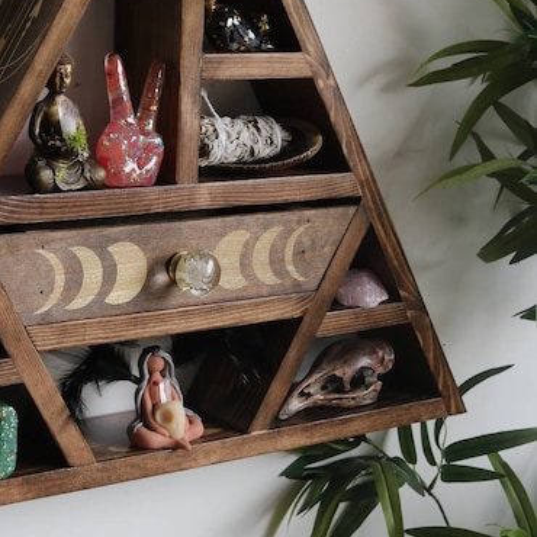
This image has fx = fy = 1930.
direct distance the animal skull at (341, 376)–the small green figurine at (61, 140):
11 in
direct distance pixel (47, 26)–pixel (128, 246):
6 in
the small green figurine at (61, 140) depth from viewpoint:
44 in
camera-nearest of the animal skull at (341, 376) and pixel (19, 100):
pixel (19, 100)
